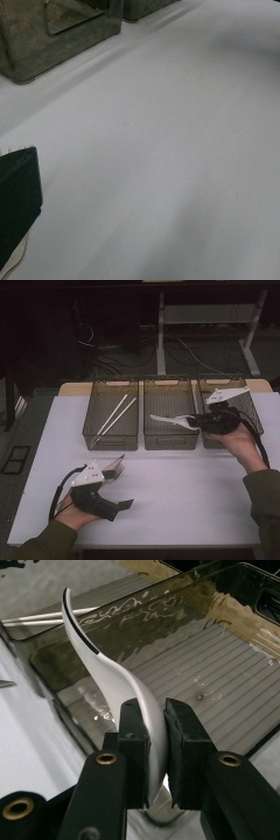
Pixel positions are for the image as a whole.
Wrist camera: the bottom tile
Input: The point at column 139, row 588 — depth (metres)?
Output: 0.388 m
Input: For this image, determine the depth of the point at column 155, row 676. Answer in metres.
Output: 0.279 m
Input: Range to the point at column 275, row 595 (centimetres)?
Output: 27.9 cm
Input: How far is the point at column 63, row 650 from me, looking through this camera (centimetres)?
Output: 21.9 cm
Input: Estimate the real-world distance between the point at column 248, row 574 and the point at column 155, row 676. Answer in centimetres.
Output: 15.6 cm
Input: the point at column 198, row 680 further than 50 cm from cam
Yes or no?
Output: No
